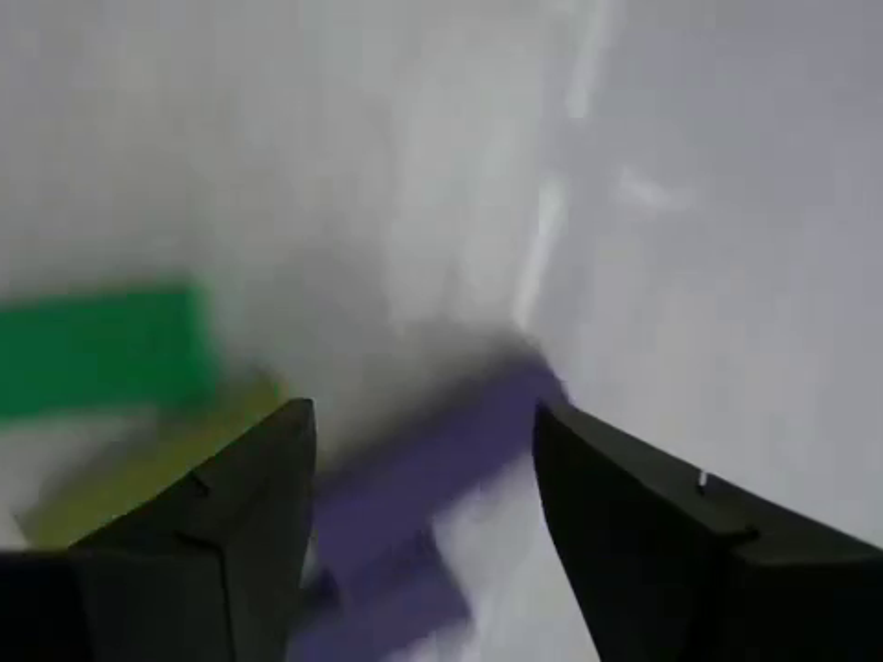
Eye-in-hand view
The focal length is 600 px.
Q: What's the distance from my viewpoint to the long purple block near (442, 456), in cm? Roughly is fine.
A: 15 cm.
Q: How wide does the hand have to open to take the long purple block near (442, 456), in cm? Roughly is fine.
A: 2 cm.
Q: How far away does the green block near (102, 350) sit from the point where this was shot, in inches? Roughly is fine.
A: 6 in.
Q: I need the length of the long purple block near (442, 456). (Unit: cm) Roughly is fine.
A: 7 cm.
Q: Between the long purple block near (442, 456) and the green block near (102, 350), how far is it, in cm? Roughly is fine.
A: 9 cm.
